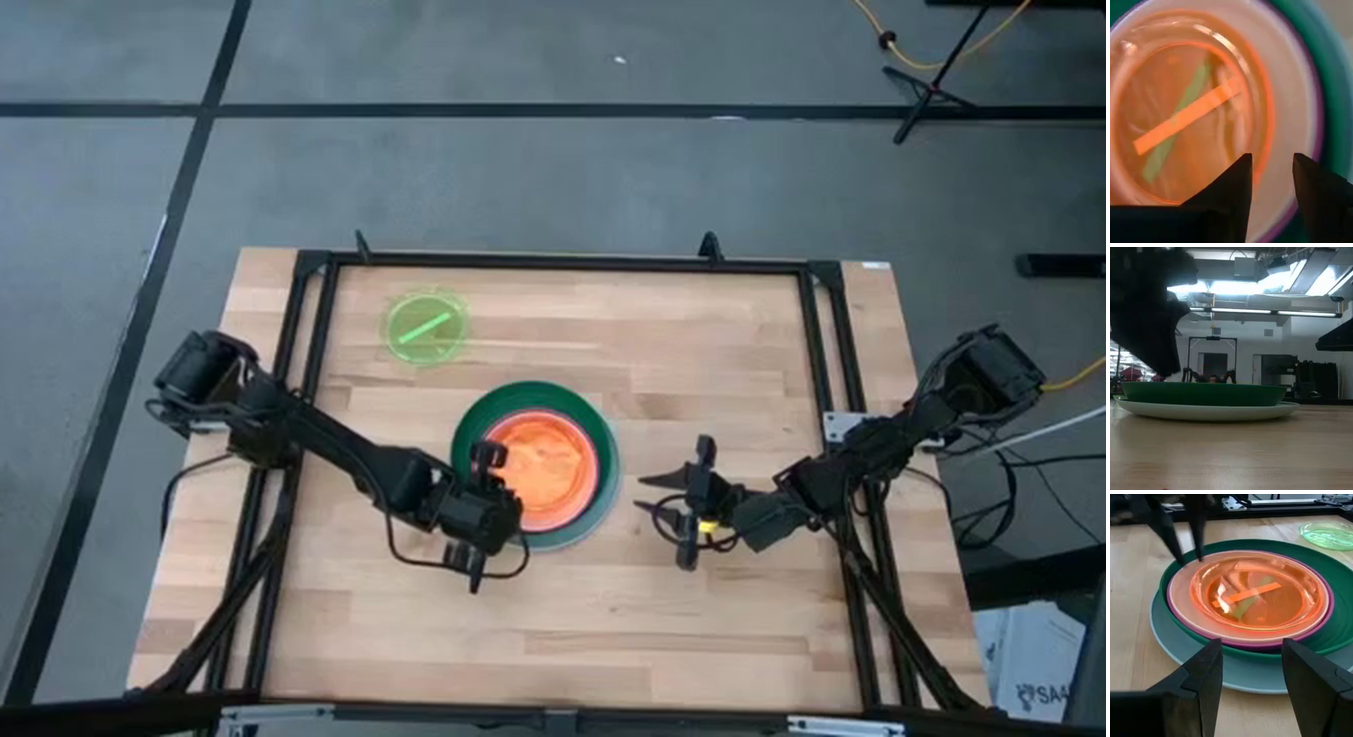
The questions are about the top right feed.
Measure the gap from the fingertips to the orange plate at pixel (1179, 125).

My estimate: 3.0 inches.

